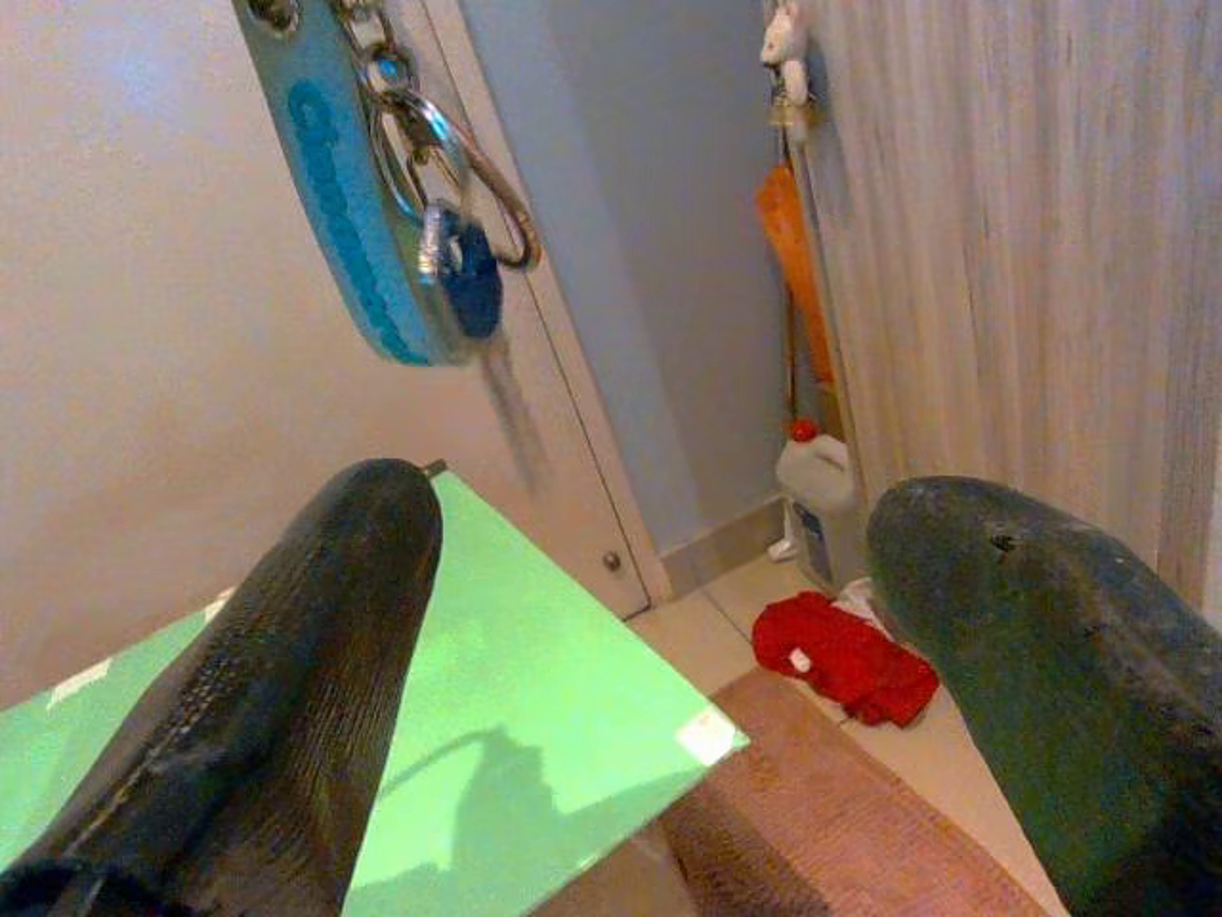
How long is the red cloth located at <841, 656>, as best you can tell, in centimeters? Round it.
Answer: 26 cm
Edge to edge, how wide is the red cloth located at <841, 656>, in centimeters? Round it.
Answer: 12 cm
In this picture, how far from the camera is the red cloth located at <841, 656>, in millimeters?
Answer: 1026 mm
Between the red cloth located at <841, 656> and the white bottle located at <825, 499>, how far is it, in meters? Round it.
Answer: 0.21 m
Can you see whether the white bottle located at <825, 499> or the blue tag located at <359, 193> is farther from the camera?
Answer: The white bottle
